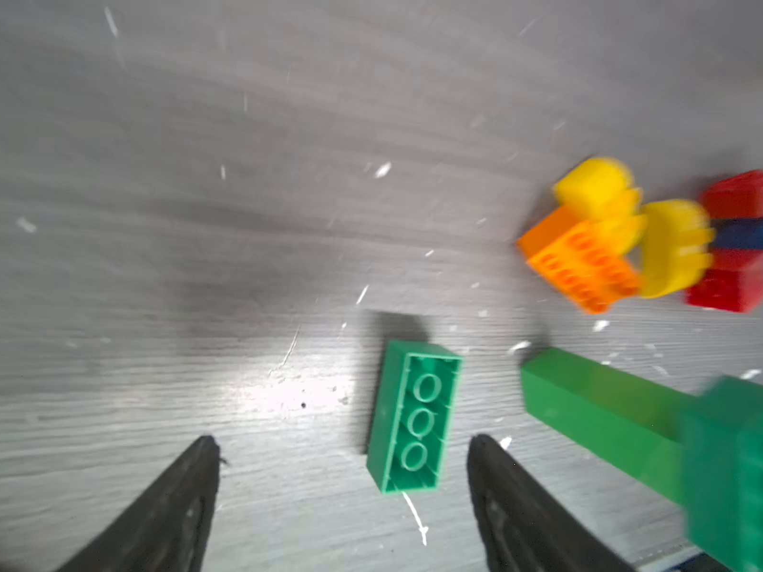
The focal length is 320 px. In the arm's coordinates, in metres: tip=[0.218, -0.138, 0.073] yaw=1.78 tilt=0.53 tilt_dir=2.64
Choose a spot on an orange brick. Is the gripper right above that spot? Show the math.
Orange brick: pixel (572, 259)
Where the gripper would land: (293, 381)
Error right in the image: about 0.145 m
Error up in the image: about 0.052 m
Image right, in the arm's axes = (cos(yaw), sin(yaw)) = (cos(1.78), sin(1.78)) = (-0.208, 0.978)
Image up, in the arm's axes = (-sin(yaw), cos(yaw)) = (-0.978, -0.208)
Move = error right * image right + error up * image up = 0.145 * (-0.208, 0.978) + 0.052 * (-0.978, -0.208) = (-0.081, 0.131) m
Goal = tip + move = (0.218, -0.138) + (-0.081, 0.131) = (0.137, -0.007) m
Length of the move = sqrt((-0.081)^2 + 0.131^2) = 0.154 m
Lined up (within 0.02 m)? 0.154 >= 0.02, so no
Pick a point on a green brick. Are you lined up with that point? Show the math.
Green brick: pixel (416, 394)
Where the gripper would land: (293, 381)
Error right in the image: about 0.052 m
Error up in the image: about -0.005 m
Image right, in the arm's axes = (cos(yaw), sin(yaw)) = (cos(1.78), sin(1.78)) = (-0.208, 0.978)
Image up, in the arm's axes = (-sin(yaw), cos(yaw)) = (-0.978, -0.208)
Move = error right * image right + error up * image up = 0.052 * (-0.208, 0.978) + (-0.005) * (-0.978, -0.208) = (-0.006, 0.052) m
Goal = tip + move = (0.218, -0.138) + (-0.006, 0.052) = (0.212, -0.086) m
Length of the move = sqrt((-0.006)^2 + 0.052^2) = 0.052 m
Lined up (within 0.02 m)? 0.052 >= 0.02, so no
